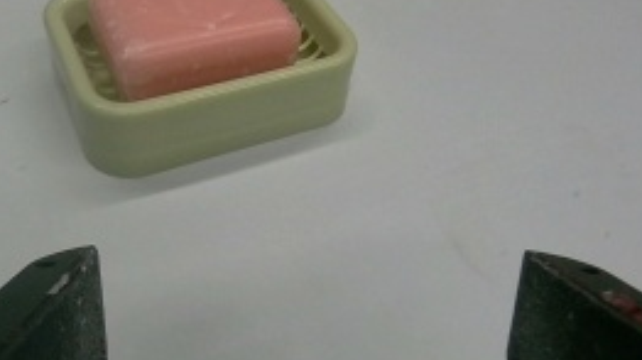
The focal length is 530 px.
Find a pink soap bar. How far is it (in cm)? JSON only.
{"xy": [194, 28], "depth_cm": 20.4}
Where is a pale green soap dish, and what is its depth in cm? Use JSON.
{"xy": [148, 135], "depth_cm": 20.4}
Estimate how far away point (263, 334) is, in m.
0.19
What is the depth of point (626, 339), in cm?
7.1
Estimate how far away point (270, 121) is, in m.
0.23
